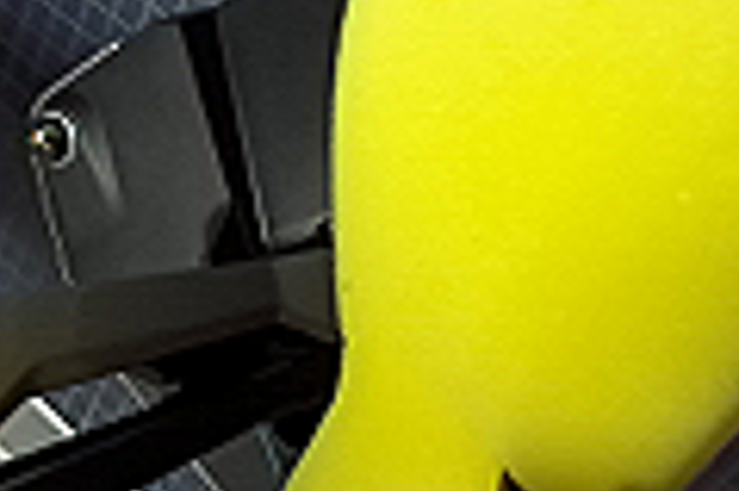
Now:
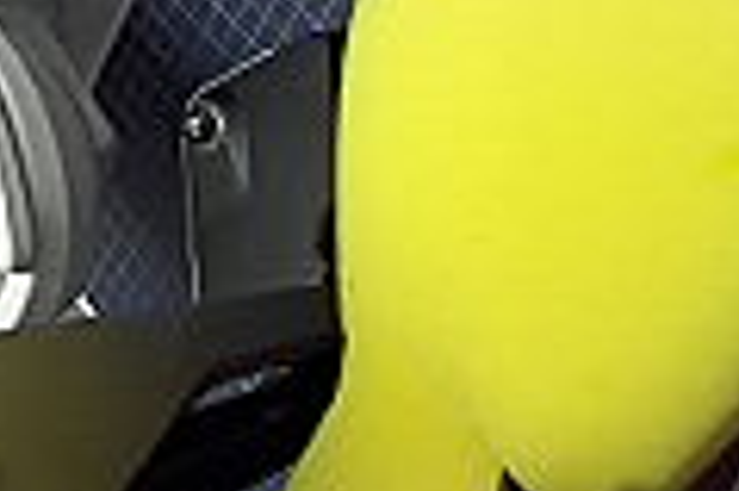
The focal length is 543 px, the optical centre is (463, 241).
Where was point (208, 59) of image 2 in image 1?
[34, 53]
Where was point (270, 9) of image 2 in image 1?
out of view
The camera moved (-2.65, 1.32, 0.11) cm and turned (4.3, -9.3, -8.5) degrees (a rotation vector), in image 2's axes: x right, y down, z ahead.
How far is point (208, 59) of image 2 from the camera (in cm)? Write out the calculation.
Same point in image 1: (34, 53)
Lens distortion: small
Without the rotation = (34, 53) rotated by (-4.3, 9.3, 8.5) degrees = (194, 66)
Parallax in x = 194 - 208 = -14 px
Pixels from centre = 194 - 463 = -269 px
Depth = (focal length * move right - pixels from centre * move ahead) / parallax = (543 * (-2.65) - (-269) * 0.11) / (-14) = (-1438.95 - (-29.59)) / (-14) = -1409.36 / (-14) = 100.7 cm
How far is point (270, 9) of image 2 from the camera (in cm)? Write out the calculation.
Same point in image 1: out of view, so can't triangulate
Depth by eye ≈ 94.4 cm
